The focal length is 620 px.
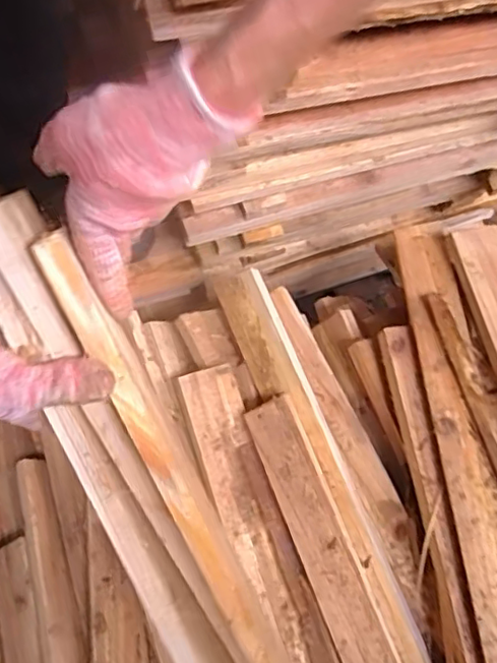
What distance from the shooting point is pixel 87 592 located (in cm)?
65.5

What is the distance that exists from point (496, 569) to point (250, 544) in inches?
9.37

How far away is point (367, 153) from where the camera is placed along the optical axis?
693 millimetres

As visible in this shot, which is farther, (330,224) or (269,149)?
(330,224)

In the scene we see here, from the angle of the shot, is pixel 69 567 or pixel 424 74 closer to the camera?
pixel 424 74

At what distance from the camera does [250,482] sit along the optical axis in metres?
0.65

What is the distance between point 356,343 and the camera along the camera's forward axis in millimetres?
684

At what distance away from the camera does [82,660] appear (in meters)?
0.66

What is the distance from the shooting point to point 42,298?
388mm

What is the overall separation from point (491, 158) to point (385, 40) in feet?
1.07

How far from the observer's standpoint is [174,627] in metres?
0.48

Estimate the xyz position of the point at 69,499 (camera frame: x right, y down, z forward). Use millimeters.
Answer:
(-200, 188, 696)

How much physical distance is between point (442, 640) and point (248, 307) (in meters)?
0.39

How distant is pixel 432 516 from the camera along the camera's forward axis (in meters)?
0.59

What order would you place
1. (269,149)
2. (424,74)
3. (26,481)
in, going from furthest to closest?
(26,481), (269,149), (424,74)

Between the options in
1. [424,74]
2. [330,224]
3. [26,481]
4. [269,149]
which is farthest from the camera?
[330,224]

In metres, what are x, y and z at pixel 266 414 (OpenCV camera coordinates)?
(0.020, 0.088, 0.655)

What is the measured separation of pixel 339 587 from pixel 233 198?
16.79 inches

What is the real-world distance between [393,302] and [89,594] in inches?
18.95

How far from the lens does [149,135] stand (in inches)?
12.69

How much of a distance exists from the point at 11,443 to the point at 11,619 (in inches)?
7.70

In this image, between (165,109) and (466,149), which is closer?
(165,109)

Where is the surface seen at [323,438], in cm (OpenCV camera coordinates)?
(8.1, 11.4, 65.1)
